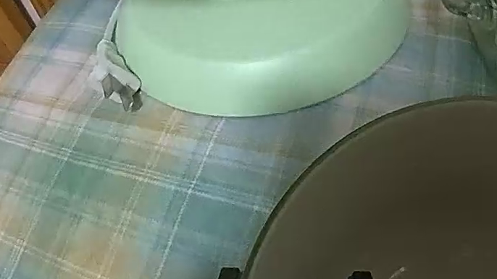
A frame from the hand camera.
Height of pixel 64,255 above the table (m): 0.000
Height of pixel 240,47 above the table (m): 0.017
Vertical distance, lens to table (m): 0.164
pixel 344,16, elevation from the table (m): 0.018
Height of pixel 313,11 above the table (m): 0.019
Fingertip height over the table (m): 0.034
